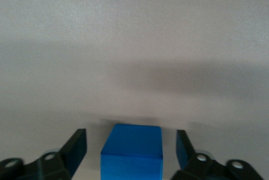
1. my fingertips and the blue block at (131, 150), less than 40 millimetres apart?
Yes.
